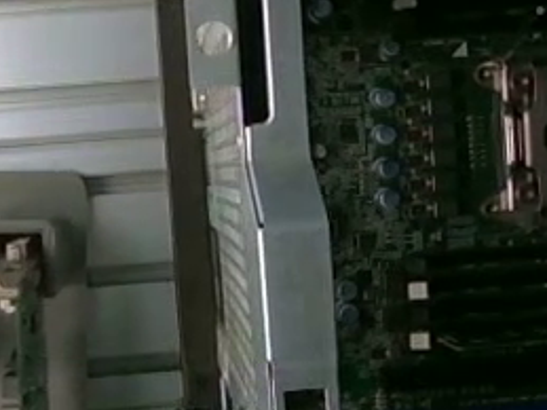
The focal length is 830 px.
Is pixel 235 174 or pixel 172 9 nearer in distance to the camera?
pixel 235 174

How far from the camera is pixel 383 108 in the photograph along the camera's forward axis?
0.351 meters

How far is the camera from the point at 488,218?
1.179 ft

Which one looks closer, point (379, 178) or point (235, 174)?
point (235, 174)

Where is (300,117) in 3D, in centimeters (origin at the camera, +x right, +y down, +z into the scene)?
(0.6, -2.2, 21.3)

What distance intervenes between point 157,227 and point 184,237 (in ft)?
0.067

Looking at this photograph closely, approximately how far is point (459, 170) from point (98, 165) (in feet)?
0.498

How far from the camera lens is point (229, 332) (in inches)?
11.59

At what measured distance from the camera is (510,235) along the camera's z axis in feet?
1.184

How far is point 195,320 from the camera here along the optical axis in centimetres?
34.8

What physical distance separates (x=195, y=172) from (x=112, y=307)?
0.234ft

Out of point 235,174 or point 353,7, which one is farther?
point 353,7

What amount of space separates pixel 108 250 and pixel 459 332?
0.151 metres

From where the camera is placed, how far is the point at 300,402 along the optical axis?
0.200m

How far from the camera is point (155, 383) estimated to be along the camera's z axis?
36.3 centimetres

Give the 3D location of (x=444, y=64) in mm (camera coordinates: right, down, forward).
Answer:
(69, -58, 355)

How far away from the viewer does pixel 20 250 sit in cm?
29.5
